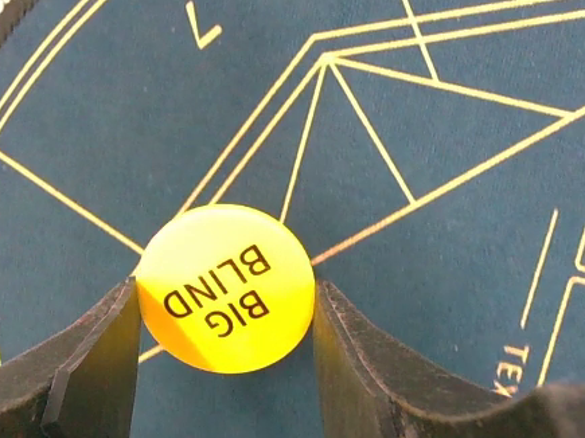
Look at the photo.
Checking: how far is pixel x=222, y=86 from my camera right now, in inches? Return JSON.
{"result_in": 7.4}

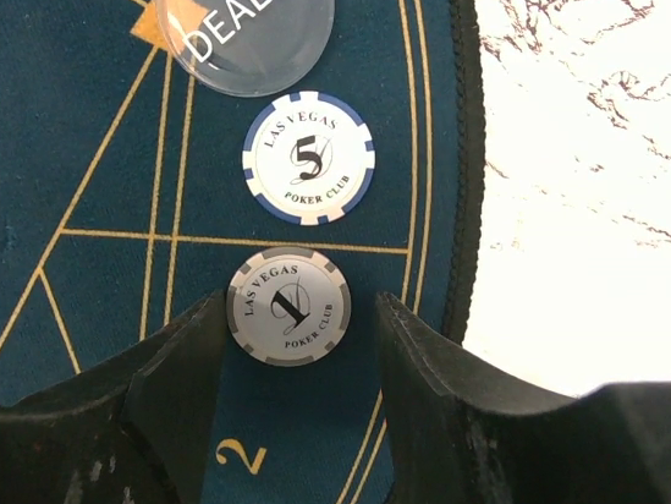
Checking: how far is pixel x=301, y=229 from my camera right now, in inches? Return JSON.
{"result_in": 6.0}

